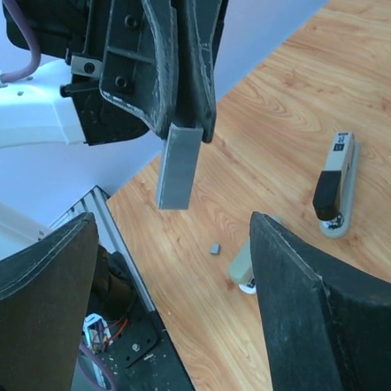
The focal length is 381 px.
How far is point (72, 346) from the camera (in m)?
0.111
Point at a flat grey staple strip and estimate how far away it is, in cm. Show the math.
Position in the image: (179, 167)
Opposite edges: (161, 165), (195, 171)
Apparent size = √((195 - 161)² + (171 - 165)²) = 35 px
Physical size ≈ 1.3 cm
Distance = focal length × physical size / apparent size = 381 × 1.3 / 35 = 14.2 cm
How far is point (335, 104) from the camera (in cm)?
61.4
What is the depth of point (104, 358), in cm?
57.4
